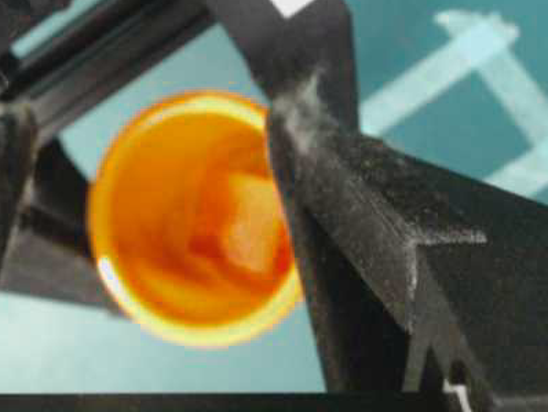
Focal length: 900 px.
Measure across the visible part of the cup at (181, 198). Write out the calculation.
True size ≈ 5.4 cm
Edges: (162, 100), (211, 345)
Apparent size = √((211 − 162)² + (345 − 100)²) = 250 px
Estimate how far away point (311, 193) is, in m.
0.133
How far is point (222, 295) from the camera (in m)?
0.204
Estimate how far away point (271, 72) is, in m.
0.177
